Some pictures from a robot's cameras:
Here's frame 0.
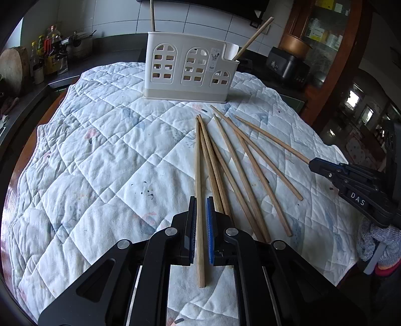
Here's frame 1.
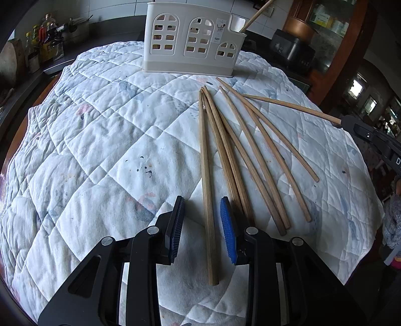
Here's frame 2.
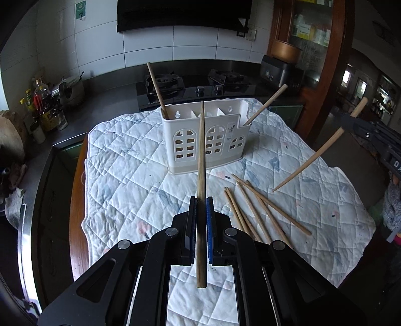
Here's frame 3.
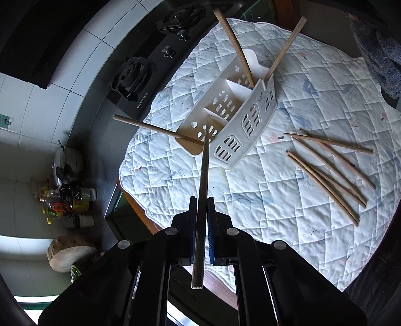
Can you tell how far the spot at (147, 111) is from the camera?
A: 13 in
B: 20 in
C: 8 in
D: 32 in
B
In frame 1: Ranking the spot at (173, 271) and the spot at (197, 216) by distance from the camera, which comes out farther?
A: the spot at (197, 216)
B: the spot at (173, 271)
A
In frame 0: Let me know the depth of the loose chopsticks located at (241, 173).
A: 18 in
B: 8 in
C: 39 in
B
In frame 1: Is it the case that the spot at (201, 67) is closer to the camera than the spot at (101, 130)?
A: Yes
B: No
B
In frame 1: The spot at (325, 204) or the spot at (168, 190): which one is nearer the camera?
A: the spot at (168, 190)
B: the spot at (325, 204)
A
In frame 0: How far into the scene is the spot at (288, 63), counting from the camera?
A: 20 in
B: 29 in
B
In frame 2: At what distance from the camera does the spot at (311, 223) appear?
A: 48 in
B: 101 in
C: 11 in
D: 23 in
C
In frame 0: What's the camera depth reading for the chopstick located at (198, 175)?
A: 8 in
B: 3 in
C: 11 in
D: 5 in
A
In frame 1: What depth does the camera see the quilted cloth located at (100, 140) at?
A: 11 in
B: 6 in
B
